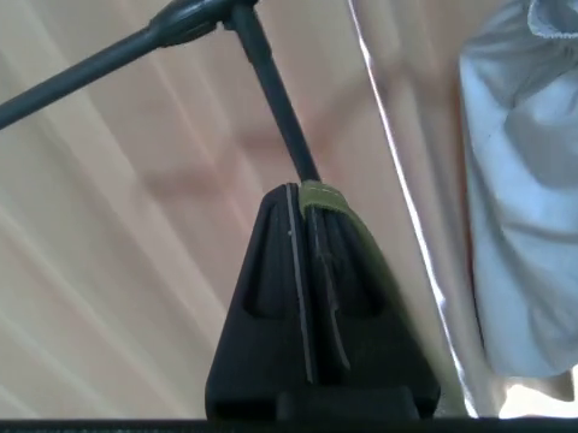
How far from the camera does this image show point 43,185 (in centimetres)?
54.5

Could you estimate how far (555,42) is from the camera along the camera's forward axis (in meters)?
0.373

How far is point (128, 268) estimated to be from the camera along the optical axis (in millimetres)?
626

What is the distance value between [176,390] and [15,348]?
32.0 cm

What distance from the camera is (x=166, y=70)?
0.474 meters

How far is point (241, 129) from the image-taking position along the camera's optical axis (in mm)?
532

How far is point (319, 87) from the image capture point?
48.6 cm

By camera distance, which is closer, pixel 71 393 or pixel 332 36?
pixel 332 36

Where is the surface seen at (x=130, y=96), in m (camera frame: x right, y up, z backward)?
(-0.203, 0.154, -0.489)

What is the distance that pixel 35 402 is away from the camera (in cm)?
79.4

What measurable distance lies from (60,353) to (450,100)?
0.808m

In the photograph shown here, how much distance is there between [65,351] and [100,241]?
28.5 centimetres

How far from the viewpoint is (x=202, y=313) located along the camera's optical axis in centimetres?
69.7

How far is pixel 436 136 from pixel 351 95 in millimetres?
174

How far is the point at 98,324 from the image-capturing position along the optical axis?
27.21 inches

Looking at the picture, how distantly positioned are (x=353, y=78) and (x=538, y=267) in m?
0.356

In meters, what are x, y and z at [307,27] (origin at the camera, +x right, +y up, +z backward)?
(0.022, 0.218, -0.448)

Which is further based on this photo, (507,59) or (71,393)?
(71,393)

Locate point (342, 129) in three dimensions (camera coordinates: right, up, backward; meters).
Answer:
(0.070, 0.115, -0.517)

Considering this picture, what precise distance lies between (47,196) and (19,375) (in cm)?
44.1

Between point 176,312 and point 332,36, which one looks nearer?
point 332,36
